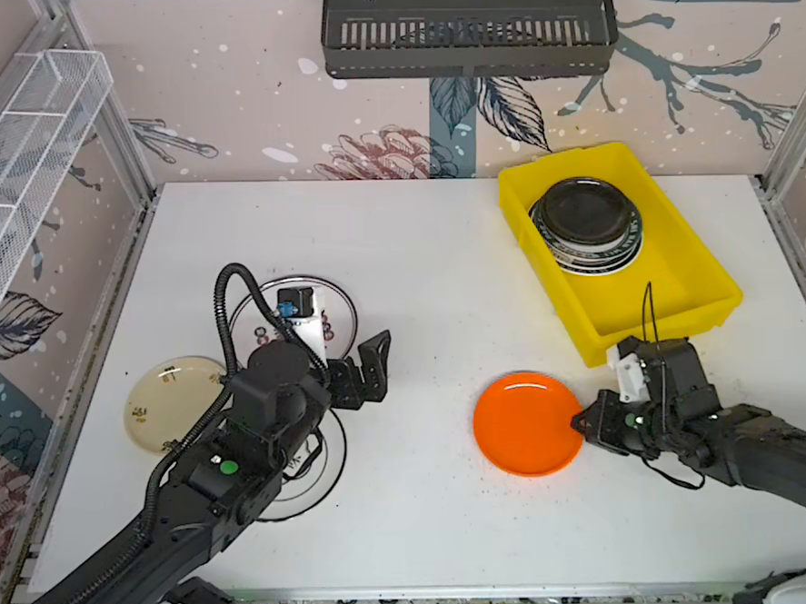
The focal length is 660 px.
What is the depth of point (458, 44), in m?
1.084
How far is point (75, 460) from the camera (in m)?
0.911
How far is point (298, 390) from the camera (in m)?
0.609
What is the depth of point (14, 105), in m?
0.852
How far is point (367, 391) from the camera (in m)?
0.736
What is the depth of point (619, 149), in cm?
119.0
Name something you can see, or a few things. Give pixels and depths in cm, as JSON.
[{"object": "black hanging basket", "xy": [376, 27], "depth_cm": 97.2}]
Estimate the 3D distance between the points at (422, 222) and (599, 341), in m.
0.469
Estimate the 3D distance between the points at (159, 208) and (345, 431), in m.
0.599
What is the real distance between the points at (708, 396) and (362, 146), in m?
0.757
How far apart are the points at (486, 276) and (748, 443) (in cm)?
54.4
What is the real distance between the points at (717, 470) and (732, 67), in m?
0.731
